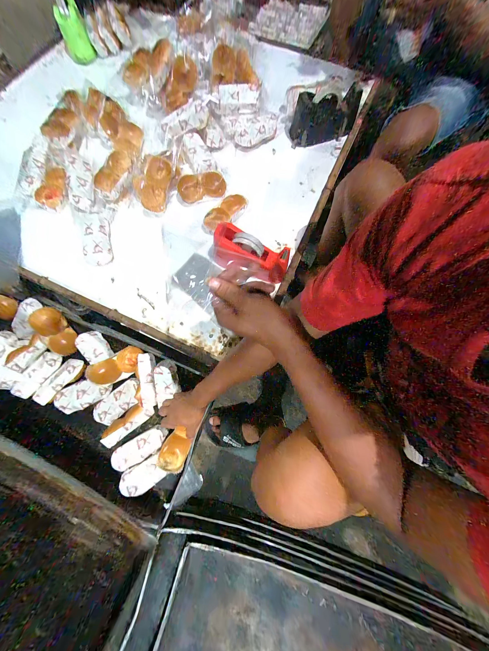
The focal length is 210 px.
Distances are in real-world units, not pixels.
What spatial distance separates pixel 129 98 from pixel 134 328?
871 millimetres

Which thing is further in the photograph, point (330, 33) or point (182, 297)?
point (330, 33)

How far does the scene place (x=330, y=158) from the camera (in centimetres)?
75.4

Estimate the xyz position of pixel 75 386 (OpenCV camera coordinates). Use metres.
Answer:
(-0.484, 0.174, 0.611)

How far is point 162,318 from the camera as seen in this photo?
0.567m

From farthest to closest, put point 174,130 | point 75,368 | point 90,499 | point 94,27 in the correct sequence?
point 94,27, point 174,130, point 75,368, point 90,499

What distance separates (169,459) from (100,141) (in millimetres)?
1050

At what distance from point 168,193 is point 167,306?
0.339 metres

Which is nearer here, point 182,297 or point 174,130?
point 182,297

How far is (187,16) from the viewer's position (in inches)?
43.17

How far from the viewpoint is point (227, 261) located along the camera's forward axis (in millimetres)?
576

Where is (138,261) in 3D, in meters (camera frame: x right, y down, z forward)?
(-0.310, -0.187, 0.621)

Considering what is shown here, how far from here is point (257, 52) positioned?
99.7 centimetres

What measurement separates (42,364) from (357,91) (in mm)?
1376

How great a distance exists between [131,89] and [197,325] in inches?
35.11

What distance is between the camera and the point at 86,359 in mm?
621

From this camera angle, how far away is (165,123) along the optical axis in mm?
685

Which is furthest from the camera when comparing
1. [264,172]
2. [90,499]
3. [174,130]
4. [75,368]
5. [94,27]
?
[94,27]

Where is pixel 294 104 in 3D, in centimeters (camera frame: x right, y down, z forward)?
(16.8, -74.7, 71.9)

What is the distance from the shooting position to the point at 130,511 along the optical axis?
0.537 meters

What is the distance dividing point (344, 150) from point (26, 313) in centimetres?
110.2

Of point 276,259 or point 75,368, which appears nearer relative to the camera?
point 276,259

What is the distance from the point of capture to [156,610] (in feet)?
1.720
